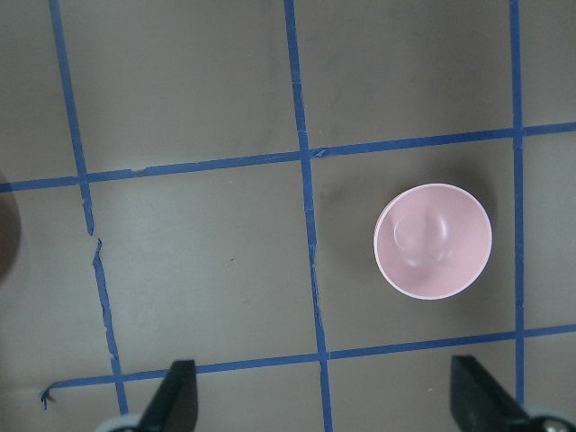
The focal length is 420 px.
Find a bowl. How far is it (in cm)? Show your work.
Pixel: (433, 233)
Edges: (432, 184), (432, 299)
Apparent size = 299 − 184 = 115 px
Real size ≈ 12.0 cm
Depth = focal length × real size / apparent size = 420 × 12.0 / 115 = 43.8 cm
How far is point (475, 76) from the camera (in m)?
0.448
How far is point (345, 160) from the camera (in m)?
0.459
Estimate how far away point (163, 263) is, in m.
0.472
